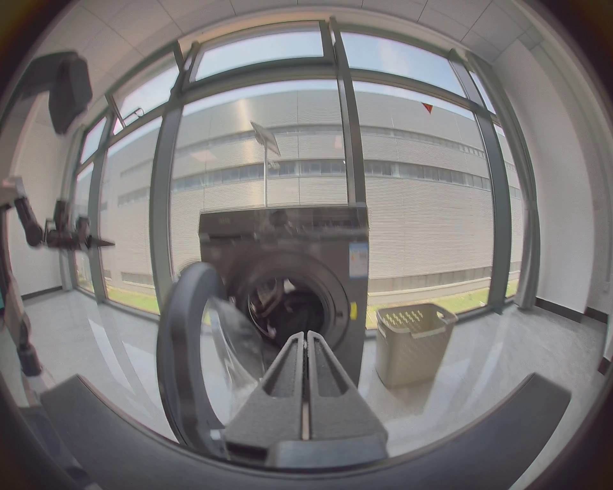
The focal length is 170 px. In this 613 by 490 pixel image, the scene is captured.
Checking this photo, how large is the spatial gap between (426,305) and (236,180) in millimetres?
1456

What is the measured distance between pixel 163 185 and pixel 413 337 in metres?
1.88

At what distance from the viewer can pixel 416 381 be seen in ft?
1.90

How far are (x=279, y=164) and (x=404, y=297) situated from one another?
1.29 metres

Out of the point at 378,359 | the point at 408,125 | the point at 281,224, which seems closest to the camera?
the point at 281,224

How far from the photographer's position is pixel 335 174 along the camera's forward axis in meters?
1.05

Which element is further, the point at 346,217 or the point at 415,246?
the point at 415,246

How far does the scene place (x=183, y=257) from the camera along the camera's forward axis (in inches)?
44.82

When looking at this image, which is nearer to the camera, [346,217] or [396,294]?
[346,217]

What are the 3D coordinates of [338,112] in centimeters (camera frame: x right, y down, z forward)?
(24.9, -98.7, 102.6)

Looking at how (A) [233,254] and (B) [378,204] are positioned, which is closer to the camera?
(A) [233,254]

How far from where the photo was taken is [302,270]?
53.3cm

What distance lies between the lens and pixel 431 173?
3.241 ft

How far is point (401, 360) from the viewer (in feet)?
1.91

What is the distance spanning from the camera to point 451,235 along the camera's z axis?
0.99 m

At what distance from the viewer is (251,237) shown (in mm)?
514

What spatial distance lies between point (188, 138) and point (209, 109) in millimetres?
317

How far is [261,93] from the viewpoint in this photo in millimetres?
1044

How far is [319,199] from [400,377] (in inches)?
43.11

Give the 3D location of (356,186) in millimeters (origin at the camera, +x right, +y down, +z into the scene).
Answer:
(292, -328, 891)

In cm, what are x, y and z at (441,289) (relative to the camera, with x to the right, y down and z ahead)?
(104.9, 35.0, 104.0)

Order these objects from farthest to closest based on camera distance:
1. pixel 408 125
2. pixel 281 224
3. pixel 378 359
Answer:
pixel 408 125
pixel 378 359
pixel 281 224

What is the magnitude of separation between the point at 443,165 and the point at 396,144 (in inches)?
16.91
